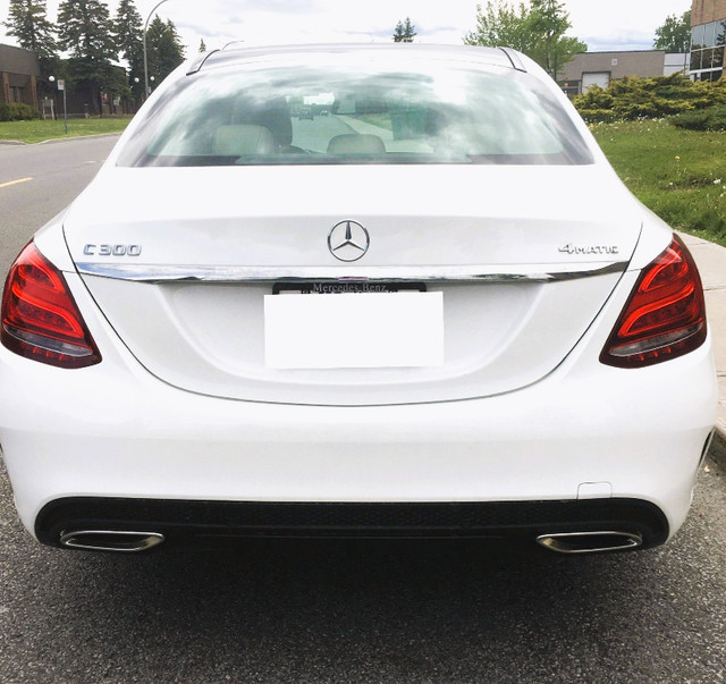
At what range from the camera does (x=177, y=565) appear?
2893 millimetres

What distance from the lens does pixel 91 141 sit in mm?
39344

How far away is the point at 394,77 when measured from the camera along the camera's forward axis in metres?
2.93

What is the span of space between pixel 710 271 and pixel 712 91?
57.3 ft

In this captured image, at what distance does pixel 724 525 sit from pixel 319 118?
1.97 m

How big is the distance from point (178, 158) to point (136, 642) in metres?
1.30

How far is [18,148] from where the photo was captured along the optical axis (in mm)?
32562

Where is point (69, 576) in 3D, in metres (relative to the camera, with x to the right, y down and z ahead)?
(-0.89, 0.71, 2.81)

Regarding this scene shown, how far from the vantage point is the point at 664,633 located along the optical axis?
2488 mm

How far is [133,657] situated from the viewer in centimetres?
238

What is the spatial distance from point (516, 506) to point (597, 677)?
0.55 m

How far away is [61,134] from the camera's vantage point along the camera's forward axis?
45.0 meters

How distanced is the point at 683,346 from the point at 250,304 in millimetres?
1026

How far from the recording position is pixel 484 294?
2.06 m

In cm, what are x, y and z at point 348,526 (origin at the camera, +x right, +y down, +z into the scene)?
(-3, 42, 212)

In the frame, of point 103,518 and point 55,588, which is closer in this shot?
point 103,518

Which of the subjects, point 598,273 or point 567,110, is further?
point 567,110

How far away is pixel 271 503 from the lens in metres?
2.09

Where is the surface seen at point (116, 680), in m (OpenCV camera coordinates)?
(-0.61, 0.83, 2.28)

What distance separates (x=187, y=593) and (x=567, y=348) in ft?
4.45

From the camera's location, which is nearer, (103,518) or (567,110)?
(103,518)
